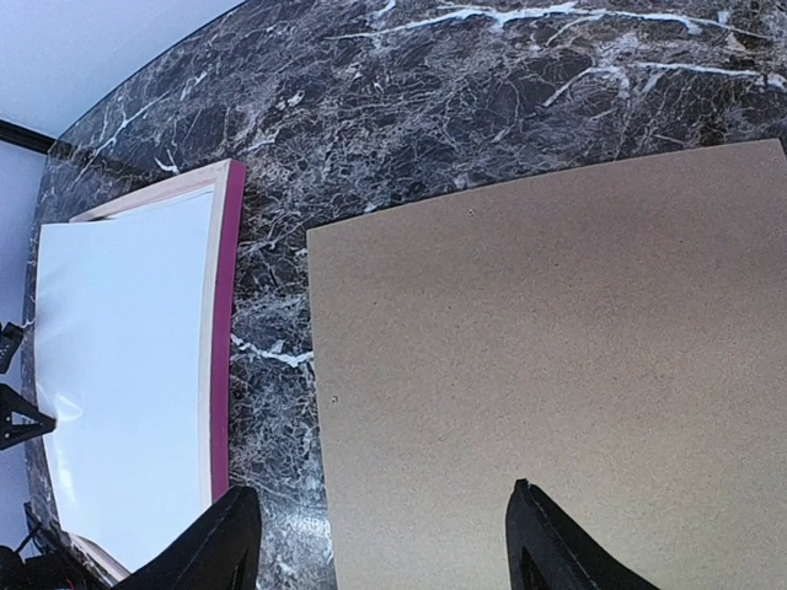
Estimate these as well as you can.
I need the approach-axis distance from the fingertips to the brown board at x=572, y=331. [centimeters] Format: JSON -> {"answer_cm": 11.0}
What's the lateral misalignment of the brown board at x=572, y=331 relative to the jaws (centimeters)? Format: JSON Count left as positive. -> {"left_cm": -9.6}
